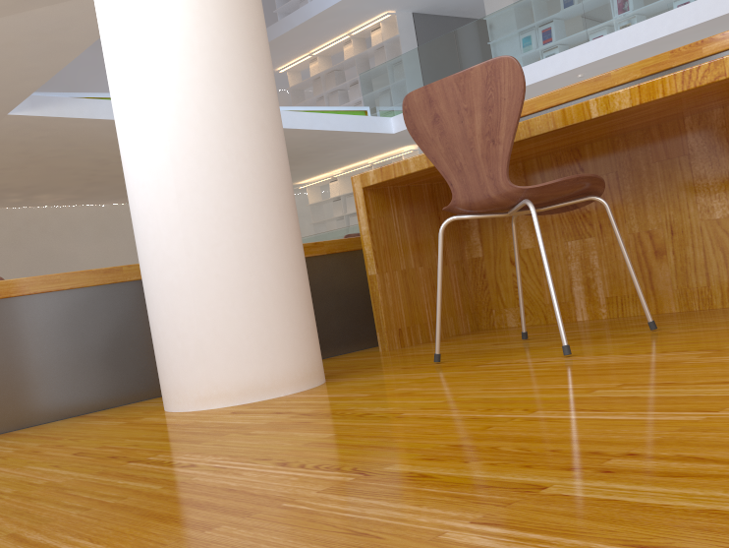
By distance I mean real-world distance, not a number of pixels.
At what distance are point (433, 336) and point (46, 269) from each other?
11.6 meters

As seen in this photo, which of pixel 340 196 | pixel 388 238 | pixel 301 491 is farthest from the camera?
pixel 340 196

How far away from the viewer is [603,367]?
1706 mm

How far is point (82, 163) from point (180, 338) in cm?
990

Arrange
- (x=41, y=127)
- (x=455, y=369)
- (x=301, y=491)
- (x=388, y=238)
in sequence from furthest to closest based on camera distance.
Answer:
1. (x=41, y=127)
2. (x=388, y=238)
3. (x=455, y=369)
4. (x=301, y=491)

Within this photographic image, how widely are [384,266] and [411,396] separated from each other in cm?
125

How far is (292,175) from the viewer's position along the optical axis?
14.1 metres

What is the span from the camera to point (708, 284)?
2.54 meters

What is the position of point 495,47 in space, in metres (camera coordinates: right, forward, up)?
(1.55, 10.46, 2.67)

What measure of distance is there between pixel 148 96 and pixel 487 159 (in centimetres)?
83

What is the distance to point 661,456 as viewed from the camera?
953 millimetres

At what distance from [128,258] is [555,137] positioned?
499 inches

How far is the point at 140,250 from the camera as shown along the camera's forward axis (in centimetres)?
219

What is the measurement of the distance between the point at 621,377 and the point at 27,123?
8.85 m

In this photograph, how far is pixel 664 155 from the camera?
8.51 feet

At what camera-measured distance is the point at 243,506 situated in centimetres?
103

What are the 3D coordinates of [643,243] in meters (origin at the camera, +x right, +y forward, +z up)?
(0.84, 2.68, 0.09)

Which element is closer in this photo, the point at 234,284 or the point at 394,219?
the point at 234,284

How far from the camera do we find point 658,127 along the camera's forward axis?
260 centimetres

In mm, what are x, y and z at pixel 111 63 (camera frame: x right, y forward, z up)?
(-630, 2169, 523)

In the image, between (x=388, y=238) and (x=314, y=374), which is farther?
(x=388, y=238)

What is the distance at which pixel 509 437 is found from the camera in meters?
1.18

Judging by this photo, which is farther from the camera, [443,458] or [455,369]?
[455,369]
